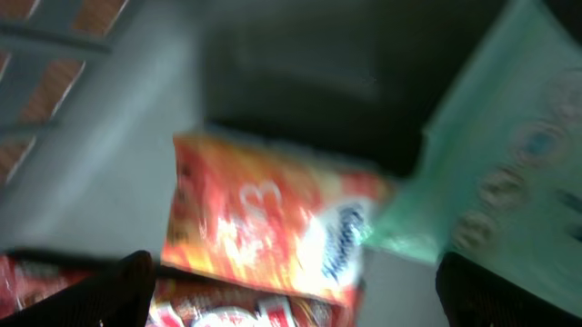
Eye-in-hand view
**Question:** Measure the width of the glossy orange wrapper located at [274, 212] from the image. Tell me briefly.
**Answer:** It measures about 6.4 cm.

